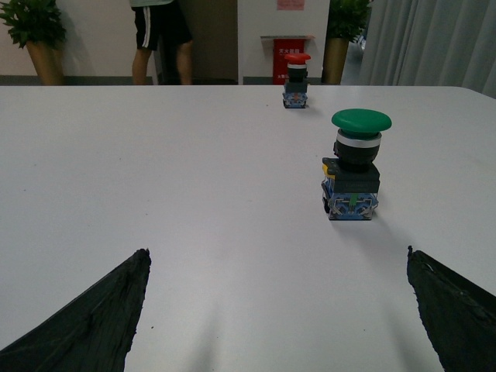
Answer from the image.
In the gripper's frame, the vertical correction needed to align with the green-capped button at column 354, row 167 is 1.0in down.
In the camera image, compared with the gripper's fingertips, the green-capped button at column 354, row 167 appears higher.
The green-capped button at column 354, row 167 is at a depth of 8.6in.
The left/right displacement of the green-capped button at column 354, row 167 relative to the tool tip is 2.7in right.
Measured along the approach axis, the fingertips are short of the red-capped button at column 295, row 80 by 16.1in.
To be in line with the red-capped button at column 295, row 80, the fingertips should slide 2.4in right.
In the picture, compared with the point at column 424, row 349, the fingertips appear higher.
